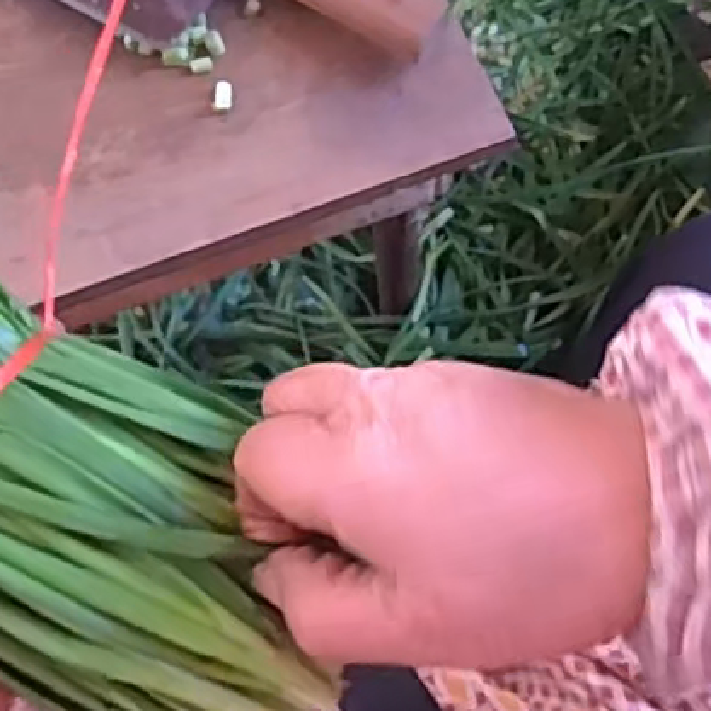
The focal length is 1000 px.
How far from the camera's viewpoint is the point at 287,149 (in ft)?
1.564

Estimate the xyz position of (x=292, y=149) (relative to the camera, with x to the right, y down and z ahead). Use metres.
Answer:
(-0.030, -0.101, 0.476)

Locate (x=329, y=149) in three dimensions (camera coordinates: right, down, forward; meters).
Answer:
(-0.012, -0.101, 0.476)

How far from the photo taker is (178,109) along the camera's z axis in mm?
480

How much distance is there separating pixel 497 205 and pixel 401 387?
22.11 inches

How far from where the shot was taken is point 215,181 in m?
0.476

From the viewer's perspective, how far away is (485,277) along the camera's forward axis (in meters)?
0.782

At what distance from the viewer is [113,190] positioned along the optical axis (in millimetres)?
472

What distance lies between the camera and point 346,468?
0.250m

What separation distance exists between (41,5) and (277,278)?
0.386 metres

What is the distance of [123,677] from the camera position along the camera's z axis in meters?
0.289

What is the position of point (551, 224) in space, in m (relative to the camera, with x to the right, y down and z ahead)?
(0.156, -0.107, 0.785)

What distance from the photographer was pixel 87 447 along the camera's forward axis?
284mm

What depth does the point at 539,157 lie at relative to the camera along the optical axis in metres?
0.813

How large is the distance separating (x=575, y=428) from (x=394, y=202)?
1.053ft

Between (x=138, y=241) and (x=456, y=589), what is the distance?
27.7cm
